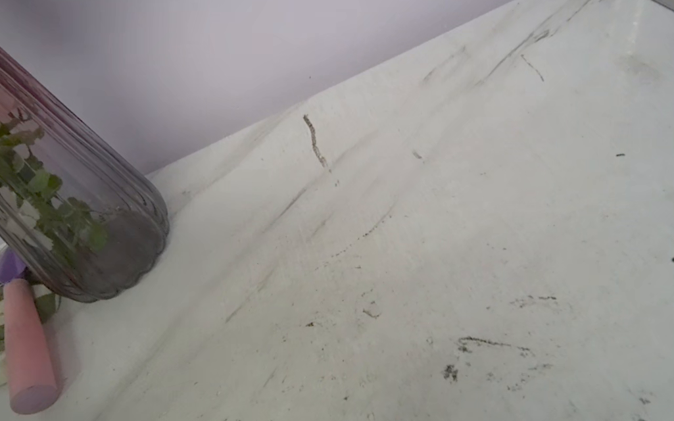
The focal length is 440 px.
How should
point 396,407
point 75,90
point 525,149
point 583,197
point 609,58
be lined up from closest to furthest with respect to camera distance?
1. point 396,407
2. point 583,197
3. point 525,149
4. point 609,58
5. point 75,90

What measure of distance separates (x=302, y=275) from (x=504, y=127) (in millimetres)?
170

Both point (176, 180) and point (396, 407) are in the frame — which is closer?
point (396, 407)

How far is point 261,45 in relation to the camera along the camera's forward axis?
0.392m

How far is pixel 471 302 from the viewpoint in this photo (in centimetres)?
24.1

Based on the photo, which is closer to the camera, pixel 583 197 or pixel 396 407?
pixel 396 407

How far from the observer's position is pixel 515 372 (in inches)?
8.31

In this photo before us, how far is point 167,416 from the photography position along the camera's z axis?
25.0 cm

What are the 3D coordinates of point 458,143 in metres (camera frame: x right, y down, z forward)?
(0.086, -0.043, 0.320)

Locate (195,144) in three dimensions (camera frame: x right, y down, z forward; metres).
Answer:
(-0.135, -0.058, 0.426)

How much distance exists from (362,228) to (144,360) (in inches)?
6.44

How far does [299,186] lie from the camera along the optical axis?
1.118ft

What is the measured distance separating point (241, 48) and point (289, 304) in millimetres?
224

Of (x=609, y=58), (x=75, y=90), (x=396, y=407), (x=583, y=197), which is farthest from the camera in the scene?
(x=75, y=90)

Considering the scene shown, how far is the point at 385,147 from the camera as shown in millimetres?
340

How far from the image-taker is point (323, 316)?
262mm

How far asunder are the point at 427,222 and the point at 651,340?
0.129m

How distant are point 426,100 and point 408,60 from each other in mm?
60

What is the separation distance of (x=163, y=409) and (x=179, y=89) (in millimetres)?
254

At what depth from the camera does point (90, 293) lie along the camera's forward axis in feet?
1.023

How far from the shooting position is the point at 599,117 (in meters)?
0.297

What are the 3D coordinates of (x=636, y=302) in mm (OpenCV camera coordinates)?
(146, 42, 216)

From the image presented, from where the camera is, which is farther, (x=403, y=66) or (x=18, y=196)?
(x=403, y=66)
